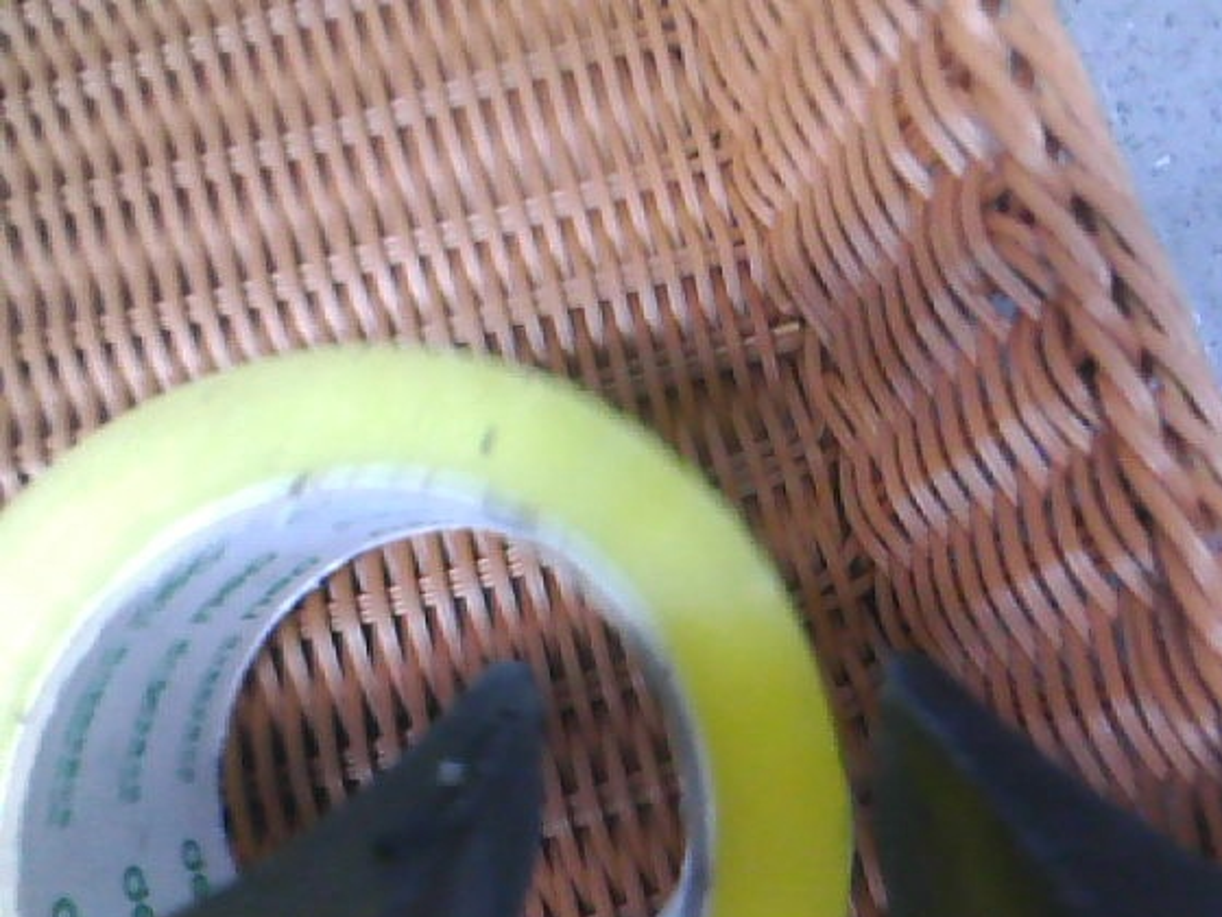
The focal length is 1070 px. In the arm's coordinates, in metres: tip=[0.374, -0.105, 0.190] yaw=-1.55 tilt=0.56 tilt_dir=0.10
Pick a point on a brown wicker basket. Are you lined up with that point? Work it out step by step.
Brown wicker basket: pixel (836, 239)
Where the gripper would land: (697, 781)
Gap right in the image ≈ 0.020 m
Gap up in the image ≈ 0.084 m
Image right, in the arm's axes = (cos(yaw), sin(yaw)) = (cos(-1.55), sin(-1.55)) = (0.021, -1.000)
Image up, in the arm's axes = (-sin(yaw), cos(yaw)) = (1.000, 0.021)
Move = gap right * image right + gap up * image up = 0.020 * (0.021, -1.000) + 0.084 * (1.000, 0.021) = (0.084, -0.018) m
Target = tip + move = (0.374, -0.105) + (0.084, -0.018) = (0.458, -0.123) m
Length of the move = sqrt(0.084^2 + (-0.018)^2) = 0.086 m
Lined up (within 0.02 m)? 0.086 >= 0.02, so no
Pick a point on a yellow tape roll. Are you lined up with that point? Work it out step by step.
Yellow tape roll: pixel (162, 546)
Where the gripper would land: (697, 781)
Gap right in the image ≈ -0.065 m
Gap up in the image ≈ 0.026 m
Image right, in the arm's axes = (cos(yaw), sin(yaw)) = (cos(-1.55), sin(-1.55)) = (0.021, -1.000)
Image up, in the arm's axes = (-sin(yaw), cos(yaw)) = (1.000, 0.021)
Move = gap right * image right + gap up * image up = -0.065 * (0.021, -1.000) + 0.026 * (1.000, 0.021) = (0.025, 0.066) m
Target = tip + move = (0.374, -0.105) + (0.025, 0.066) = (0.399, -0.039) m
Length of the move = sqrt(0.025^2 + 0.066^2) = 0.071 m
Lined up (within 0.02 m)? 0.071 >= 0.02, so no
